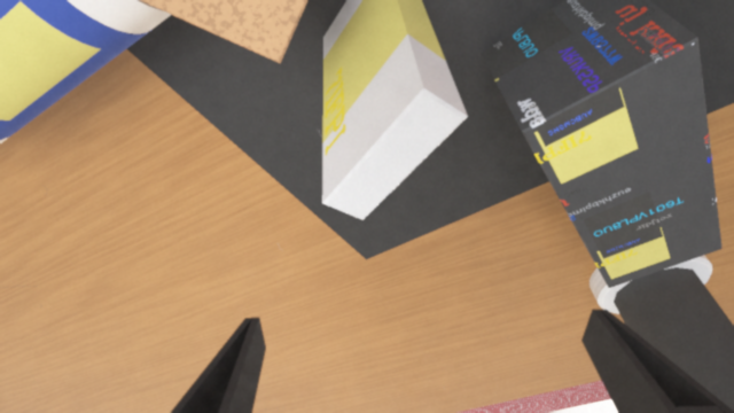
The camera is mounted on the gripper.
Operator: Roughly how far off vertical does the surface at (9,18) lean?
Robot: 89°.
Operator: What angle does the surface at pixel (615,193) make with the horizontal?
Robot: 0°.
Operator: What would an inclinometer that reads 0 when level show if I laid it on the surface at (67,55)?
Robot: 34°.
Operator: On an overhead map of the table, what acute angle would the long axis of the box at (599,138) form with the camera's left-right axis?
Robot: 54°.
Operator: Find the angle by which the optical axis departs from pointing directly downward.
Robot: 47°.
